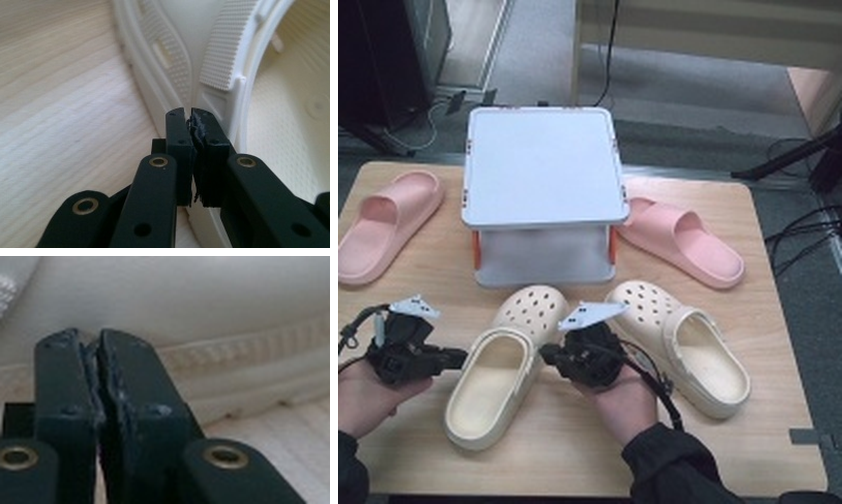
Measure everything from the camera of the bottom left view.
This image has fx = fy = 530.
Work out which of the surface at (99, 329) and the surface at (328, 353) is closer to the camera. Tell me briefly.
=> The surface at (99, 329) is closest.
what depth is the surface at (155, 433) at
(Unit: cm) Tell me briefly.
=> About 7.7 cm from the camera.
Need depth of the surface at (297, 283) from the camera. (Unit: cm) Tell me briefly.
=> Depth: 10.9 cm.
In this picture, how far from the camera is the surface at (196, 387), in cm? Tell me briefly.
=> The depth is 13.3 cm.
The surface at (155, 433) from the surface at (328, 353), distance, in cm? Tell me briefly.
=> They're about 7.9 cm apart.
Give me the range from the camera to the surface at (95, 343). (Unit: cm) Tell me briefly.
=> Maybe 10.5 cm.
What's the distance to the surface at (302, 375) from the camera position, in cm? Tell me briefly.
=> 14.4 cm from the camera.
